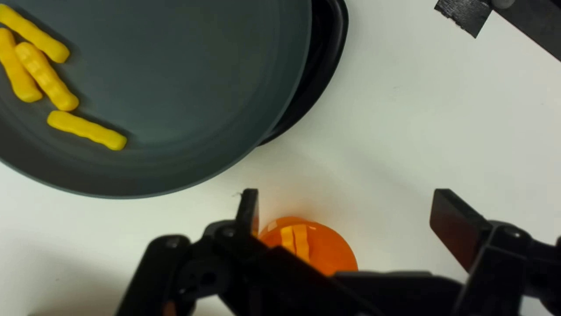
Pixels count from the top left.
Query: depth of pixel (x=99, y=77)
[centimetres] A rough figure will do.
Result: 24 cm or so.
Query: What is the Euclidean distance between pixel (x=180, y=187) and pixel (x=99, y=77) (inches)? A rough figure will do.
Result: approx 4 in
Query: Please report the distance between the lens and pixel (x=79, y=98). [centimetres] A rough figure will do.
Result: Roughly 24 cm from the viewpoint.
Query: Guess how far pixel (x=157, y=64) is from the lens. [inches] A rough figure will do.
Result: Its depth is about 10 in.
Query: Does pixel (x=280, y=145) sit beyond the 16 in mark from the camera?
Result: no
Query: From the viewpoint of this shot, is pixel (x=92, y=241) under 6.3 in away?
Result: no
